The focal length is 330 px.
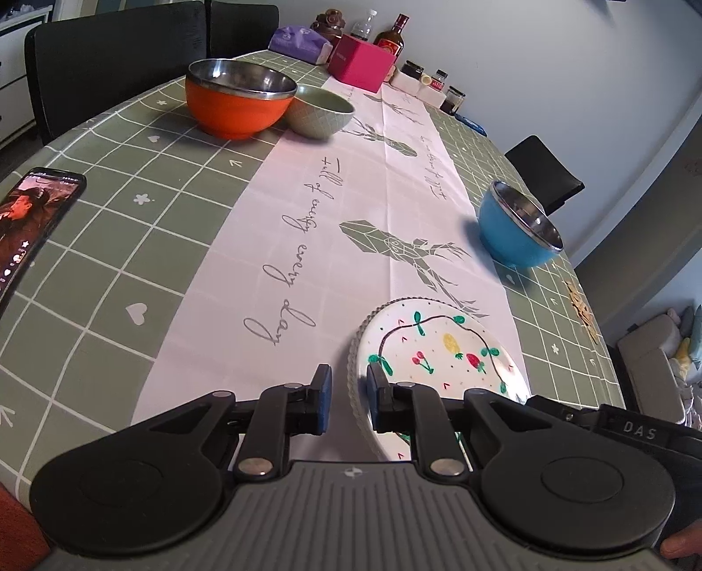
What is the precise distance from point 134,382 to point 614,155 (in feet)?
5.643

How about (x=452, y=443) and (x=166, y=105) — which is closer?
(x=452, y=443)

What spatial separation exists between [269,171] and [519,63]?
45.28 inches

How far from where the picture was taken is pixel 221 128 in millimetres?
293

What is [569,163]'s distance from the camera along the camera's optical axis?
3.661ft

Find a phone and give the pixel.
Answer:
(32,215)

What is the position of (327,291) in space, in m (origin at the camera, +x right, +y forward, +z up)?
(-0.018, 0.240, 0.001)

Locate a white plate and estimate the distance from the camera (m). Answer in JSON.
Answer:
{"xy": [443, 346], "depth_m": 0.217}

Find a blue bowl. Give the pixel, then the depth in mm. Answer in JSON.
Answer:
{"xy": [518, 229], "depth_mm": 338}

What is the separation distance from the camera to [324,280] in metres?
0.245

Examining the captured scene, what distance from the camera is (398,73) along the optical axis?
0.900 m

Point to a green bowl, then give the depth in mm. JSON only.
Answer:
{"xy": [322, 112], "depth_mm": 345}

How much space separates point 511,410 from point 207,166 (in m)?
0.307

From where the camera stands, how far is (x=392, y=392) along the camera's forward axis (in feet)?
0.364

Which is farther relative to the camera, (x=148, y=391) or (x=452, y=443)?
(x=148, y=391)

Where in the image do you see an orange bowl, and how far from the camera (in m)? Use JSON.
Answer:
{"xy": [239, 101], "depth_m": 0.263}

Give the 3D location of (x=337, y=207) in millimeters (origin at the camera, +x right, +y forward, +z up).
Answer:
(-15, 316, 85)

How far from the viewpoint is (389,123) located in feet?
1.922

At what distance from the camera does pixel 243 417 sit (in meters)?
0.087

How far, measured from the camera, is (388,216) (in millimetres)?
344

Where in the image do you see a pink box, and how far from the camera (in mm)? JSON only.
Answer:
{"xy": [361, 61], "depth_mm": 653}

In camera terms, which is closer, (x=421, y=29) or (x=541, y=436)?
(x=541, y=436)

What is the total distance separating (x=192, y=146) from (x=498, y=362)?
1.133 feet
